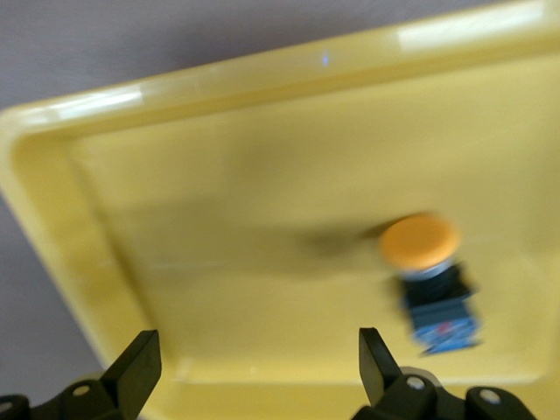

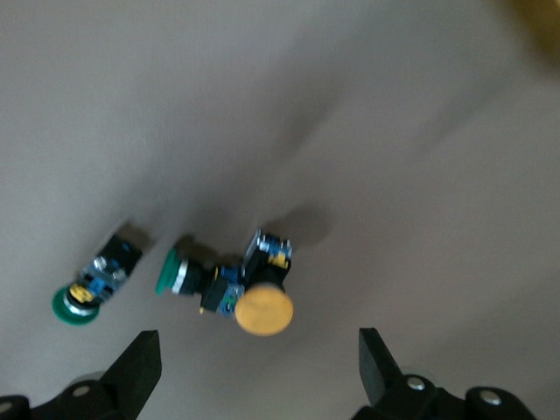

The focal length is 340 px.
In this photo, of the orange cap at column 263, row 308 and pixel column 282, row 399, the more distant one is pixel column 282, row 399.
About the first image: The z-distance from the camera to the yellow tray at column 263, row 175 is 19 centimeters.
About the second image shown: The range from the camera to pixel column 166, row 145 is 24 centimeters.
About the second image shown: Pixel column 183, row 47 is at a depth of 21 centimeters.
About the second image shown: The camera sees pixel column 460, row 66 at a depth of 22 centimeters.
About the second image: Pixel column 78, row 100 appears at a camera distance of 22 centimeters.
